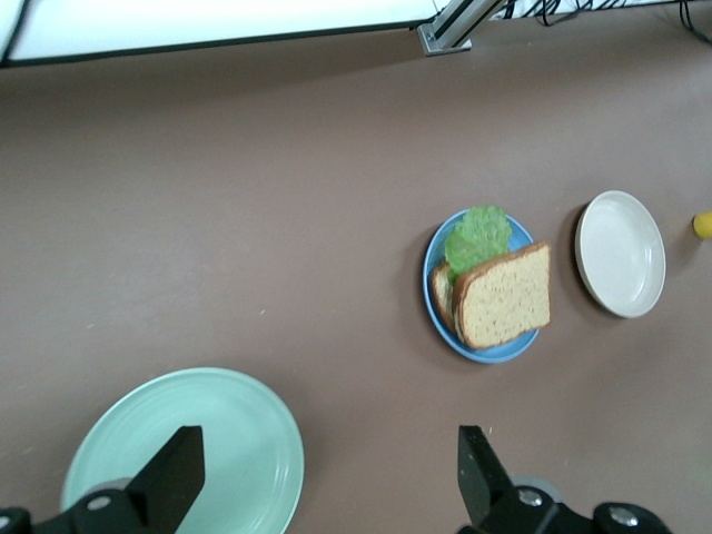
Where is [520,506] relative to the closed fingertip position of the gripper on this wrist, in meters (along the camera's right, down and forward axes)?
(0.048, -0.007, -0.064)

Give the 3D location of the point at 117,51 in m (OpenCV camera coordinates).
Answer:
(-0.246, -0.223, 0.433)

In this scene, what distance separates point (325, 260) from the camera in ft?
1.628

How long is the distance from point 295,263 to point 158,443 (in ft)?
0.725

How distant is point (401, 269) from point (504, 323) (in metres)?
0.145

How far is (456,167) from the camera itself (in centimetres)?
59.3

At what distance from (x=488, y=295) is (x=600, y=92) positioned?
487mm

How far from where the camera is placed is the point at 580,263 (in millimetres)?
642

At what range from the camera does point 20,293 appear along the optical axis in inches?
14.78

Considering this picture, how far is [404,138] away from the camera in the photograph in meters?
0.564

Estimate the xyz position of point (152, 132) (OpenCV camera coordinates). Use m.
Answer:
(-0.212, -0.142, 0.439)

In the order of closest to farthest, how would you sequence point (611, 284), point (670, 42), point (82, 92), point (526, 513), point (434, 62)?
point (526, 513)
point (82, 92)
point (434, 62)
point (611, 284)
point (670, 42)

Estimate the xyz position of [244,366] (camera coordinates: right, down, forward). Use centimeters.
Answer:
(-11.9, 9.8, 44.3)

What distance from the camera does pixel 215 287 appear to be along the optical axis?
0.443 m

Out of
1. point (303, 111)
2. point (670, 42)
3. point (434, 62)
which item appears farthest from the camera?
point (670, 42)

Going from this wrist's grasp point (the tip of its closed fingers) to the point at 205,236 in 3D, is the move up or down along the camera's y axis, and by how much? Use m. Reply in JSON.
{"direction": "up", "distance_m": 0.099}

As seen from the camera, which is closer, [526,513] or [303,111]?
[526,513]

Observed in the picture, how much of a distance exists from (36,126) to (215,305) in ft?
0.763

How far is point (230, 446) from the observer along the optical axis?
0.420 metres

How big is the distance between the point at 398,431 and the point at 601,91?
2.201ft

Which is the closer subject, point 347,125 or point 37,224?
point 37,224

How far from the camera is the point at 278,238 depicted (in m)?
0.477

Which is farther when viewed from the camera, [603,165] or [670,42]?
[670,42]

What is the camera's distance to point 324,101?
1.718 ft

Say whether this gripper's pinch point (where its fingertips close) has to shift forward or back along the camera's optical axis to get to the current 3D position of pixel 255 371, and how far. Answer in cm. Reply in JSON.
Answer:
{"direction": "forward", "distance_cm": 28.3}

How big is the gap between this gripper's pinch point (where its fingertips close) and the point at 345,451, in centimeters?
33.8

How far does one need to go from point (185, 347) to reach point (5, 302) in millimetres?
153
